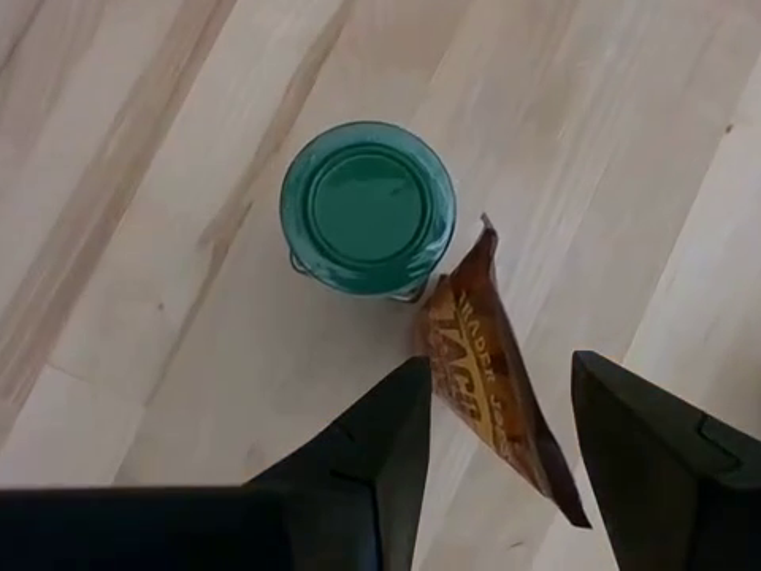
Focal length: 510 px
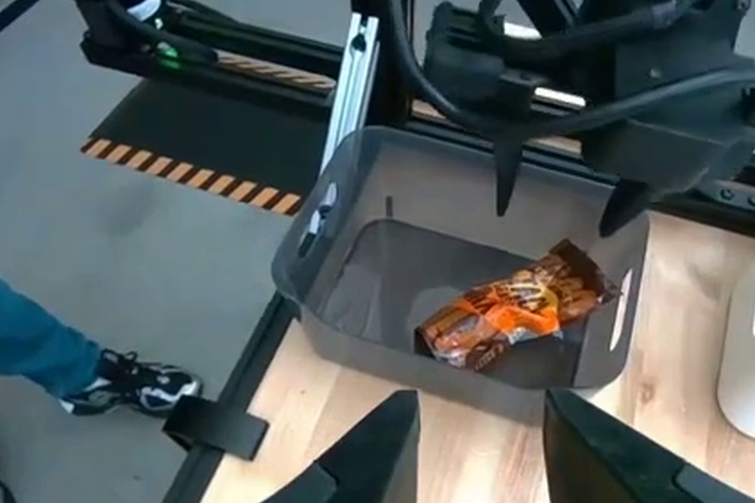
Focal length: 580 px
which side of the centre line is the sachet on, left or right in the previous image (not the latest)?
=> right
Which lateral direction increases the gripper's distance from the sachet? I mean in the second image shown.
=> left
